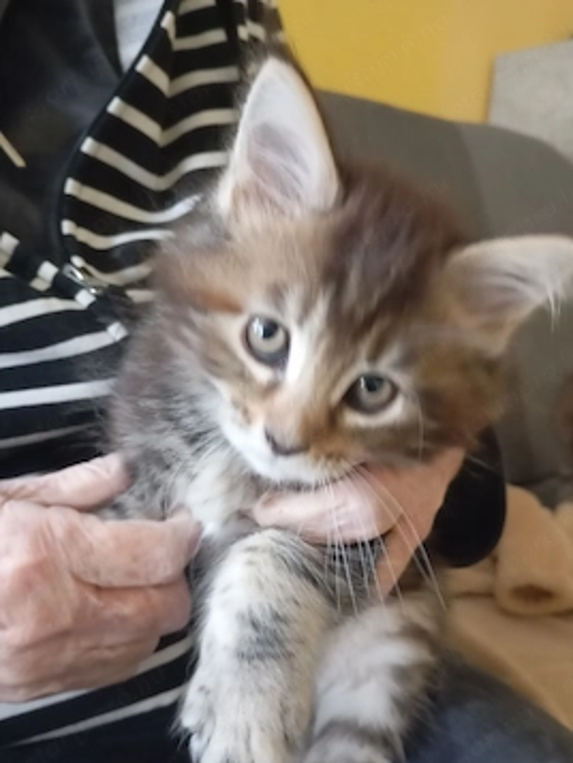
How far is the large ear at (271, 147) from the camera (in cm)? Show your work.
Endpoints: (279, 58), (279, 208)
True size ≈ 6.2 cm
Apparent size = 208 - 58 = 150 px
Focal length ≈ 690 px
Depth = focal length * true size / apparent size = 690 * 6.2 / 150 = 28.5 cm
